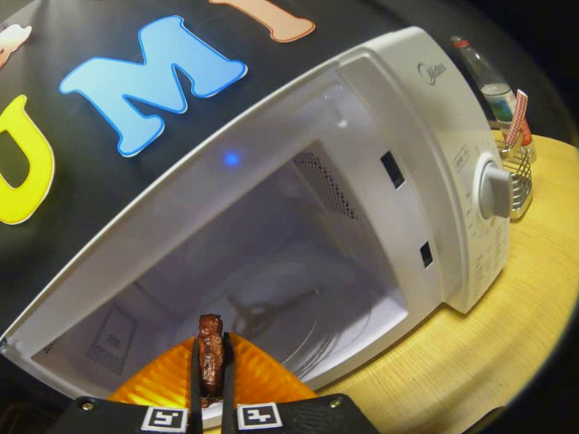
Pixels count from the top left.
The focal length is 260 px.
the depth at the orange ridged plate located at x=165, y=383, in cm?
7.3 centimeters.

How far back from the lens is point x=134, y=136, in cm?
42.6 centimeters.

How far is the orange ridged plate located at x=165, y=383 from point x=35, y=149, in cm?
61.8 centimeters.

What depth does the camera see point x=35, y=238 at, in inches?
14.5 inches.

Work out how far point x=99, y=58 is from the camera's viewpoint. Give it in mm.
356 millimeters.

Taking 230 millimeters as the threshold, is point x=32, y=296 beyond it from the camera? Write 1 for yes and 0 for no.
1

